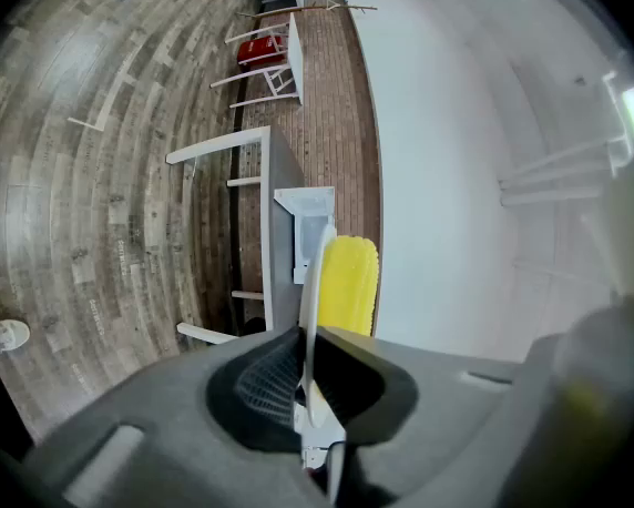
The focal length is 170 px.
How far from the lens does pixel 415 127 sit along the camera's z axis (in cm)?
115.4

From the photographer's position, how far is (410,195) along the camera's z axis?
1.249m

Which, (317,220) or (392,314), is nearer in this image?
(317,220)

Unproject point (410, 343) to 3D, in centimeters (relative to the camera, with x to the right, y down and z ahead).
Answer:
(92.1, 87.5, 142.7)

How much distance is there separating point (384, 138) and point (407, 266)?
1111 millimetres

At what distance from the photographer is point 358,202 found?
1.416 m

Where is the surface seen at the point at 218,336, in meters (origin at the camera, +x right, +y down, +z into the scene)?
(-0.592, 0.510, 0.870)

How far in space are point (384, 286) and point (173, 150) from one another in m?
1.872

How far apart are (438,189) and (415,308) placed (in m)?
1.074

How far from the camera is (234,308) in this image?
5.212 feet

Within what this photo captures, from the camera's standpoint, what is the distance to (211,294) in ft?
4.078

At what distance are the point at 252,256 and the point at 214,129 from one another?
4.058ft

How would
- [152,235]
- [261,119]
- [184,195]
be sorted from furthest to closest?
1. [261,119]
2. [184,195]
3. [152,235]

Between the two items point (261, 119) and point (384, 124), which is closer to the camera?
point (384, 124)

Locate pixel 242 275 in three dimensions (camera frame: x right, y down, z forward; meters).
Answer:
(-0.762, 0.225, 1.607)

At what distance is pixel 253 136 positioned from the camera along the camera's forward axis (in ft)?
2.133

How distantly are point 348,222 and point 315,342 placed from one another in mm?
1415

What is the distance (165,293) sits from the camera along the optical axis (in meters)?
0.800

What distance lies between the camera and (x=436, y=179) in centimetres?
120.7

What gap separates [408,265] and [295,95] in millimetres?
1849

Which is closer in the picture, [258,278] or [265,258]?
[265,258]

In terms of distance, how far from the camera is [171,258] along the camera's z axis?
2.787 ft

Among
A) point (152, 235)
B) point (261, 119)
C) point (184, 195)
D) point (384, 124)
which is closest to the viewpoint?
point (152, 235)
